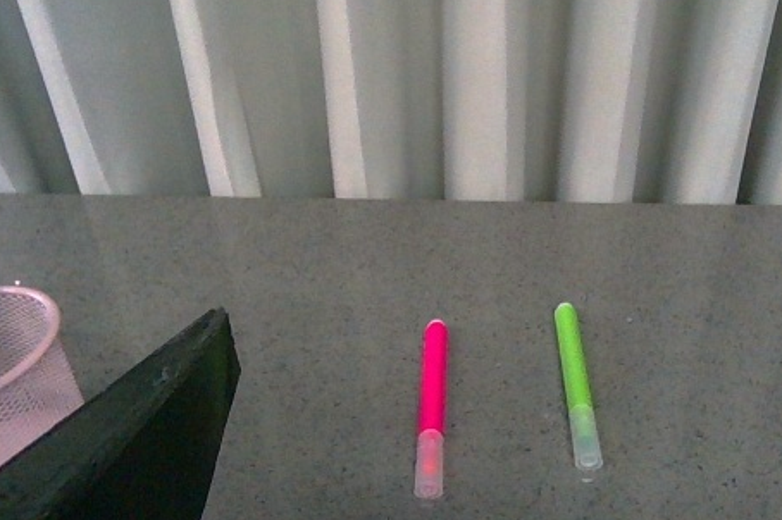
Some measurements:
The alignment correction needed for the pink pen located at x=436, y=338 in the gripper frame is 18 millimeters left and 260 millimeters down.
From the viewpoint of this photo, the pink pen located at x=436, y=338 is 470 millimeters away.
